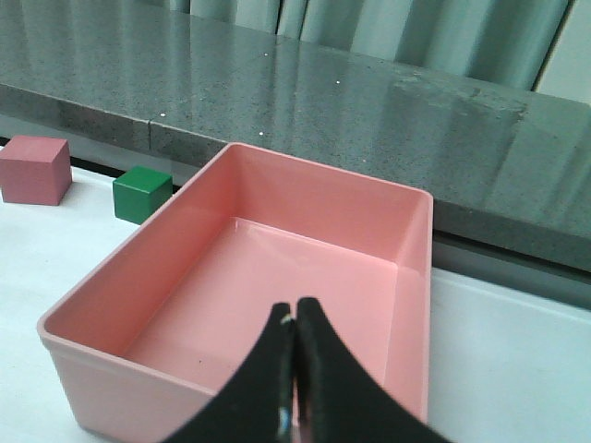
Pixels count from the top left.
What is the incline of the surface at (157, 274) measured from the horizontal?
around 86 degrees
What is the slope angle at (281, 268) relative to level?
around 1 degree
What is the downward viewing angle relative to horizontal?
around 34 degrees
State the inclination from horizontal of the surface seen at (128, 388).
around 86 degrees
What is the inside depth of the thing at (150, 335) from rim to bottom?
around 95 mm
